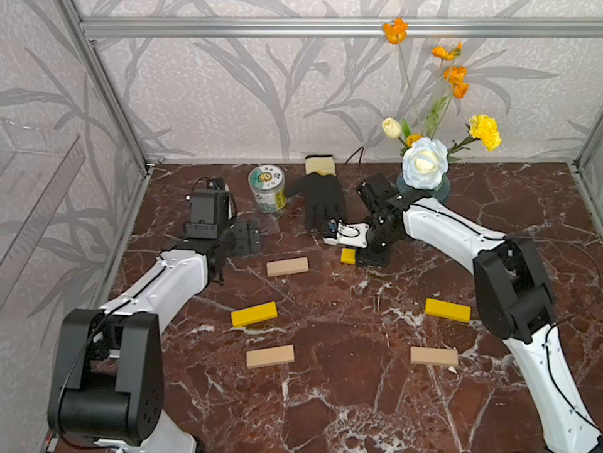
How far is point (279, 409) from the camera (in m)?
0.839
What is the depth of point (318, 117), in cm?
116.9
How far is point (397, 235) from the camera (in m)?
0.800
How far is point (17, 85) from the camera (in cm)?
80.9
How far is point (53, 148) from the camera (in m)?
0.904
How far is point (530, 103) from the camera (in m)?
1.145
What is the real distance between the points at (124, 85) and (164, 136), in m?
0.165
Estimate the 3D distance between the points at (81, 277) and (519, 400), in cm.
93.0
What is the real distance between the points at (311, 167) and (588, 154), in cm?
73.8
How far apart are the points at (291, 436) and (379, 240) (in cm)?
38.6
